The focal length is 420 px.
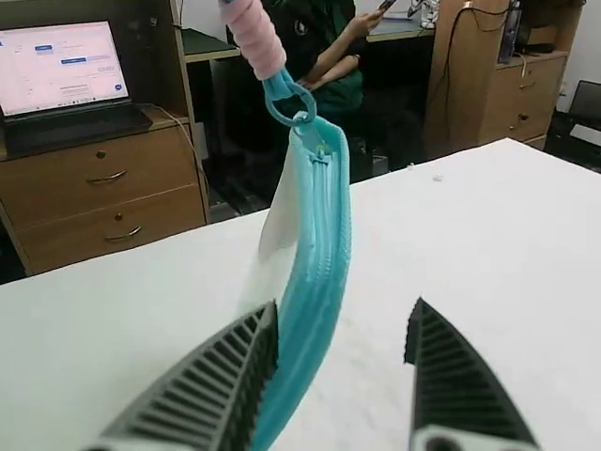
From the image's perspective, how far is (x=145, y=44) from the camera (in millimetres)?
1245

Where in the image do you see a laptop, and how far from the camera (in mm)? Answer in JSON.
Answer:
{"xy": [66, 75], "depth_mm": 1168}

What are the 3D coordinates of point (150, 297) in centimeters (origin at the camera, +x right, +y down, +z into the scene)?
(-13.8, 6.6, 39.1)

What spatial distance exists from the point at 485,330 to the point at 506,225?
178mm

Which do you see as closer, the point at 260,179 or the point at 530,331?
the point at 530,331

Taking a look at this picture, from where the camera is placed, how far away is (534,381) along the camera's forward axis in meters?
0.297

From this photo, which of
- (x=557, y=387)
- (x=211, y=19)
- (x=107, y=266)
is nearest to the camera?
(x=557, y=387)

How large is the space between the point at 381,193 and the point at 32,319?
404 mm

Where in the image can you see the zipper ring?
(287,93)

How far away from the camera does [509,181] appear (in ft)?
1.865

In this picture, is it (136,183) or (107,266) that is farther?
(136,183)

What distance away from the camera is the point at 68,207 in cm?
111.3

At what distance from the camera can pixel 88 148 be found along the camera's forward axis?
108.5 cm

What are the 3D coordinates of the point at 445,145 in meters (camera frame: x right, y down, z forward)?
(0.662, -0.370, 1.946)

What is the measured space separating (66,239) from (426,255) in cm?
103.9

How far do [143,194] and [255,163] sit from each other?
35.12 inches

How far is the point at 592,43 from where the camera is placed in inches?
77.66

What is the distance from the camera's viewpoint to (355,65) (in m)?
1.673

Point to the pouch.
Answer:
(323, 244)

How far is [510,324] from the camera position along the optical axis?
1.129 feet
